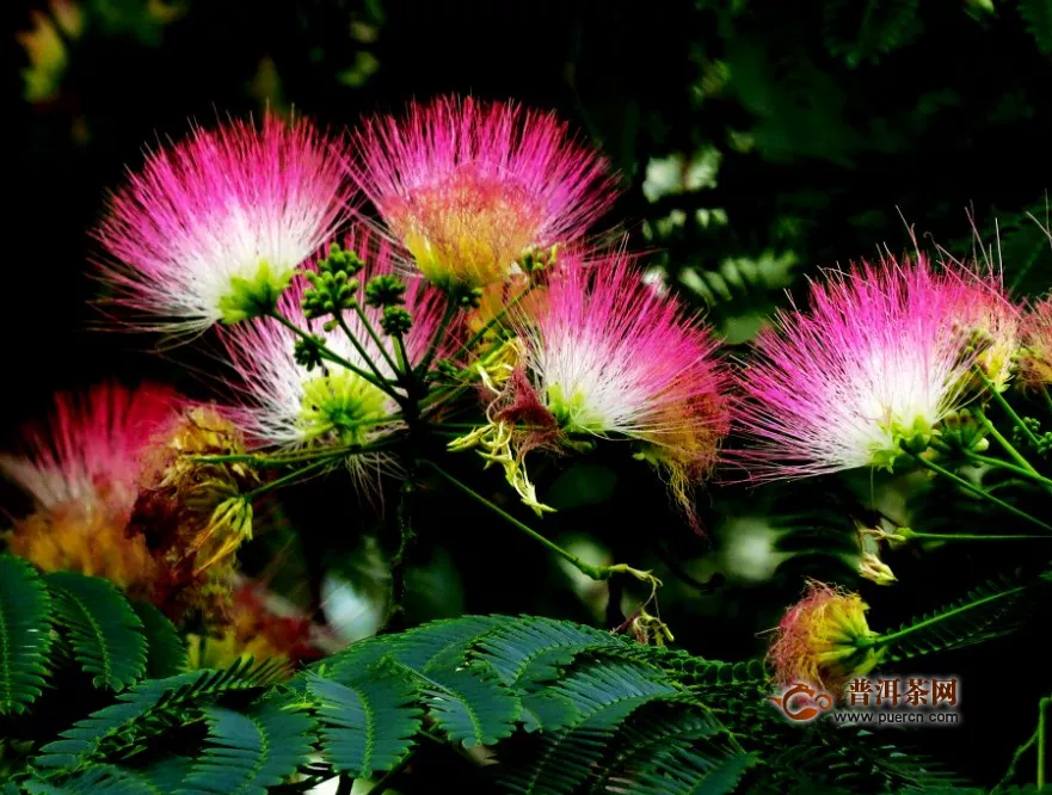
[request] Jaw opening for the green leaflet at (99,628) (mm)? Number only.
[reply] 12
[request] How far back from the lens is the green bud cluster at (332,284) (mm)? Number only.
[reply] 344
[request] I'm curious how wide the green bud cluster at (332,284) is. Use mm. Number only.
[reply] 10
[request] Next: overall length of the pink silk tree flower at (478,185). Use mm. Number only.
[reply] 50
